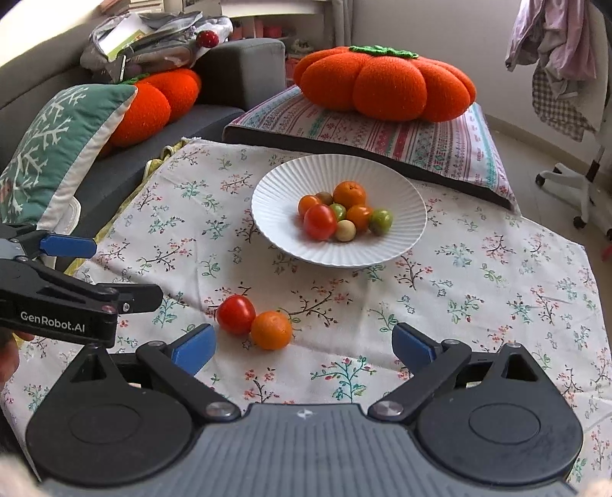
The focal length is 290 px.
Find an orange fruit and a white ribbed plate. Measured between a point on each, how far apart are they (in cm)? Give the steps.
Orange fruit: at (271, 328), depth ≈ 24.1 cm
White ribbed plate: at (309, 175), depth ≈ 38.9 cm
Offset in the image plane ≈ 18.2 cm
Depth offset = 38.9 - 24.1 = 14.8 cm
Total distance = sqrt(offset in the image plane^2 + depth offset^2) = sqrt(18.2^2 + 14.8^2) = 23.5 cm
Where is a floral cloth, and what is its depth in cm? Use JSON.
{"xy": [487, 278], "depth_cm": 30.1}
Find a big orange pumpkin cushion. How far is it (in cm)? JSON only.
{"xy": [383, 83], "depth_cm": 36.6}
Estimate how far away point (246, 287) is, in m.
0.304
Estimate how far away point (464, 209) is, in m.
0.380
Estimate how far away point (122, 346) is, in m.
0.250
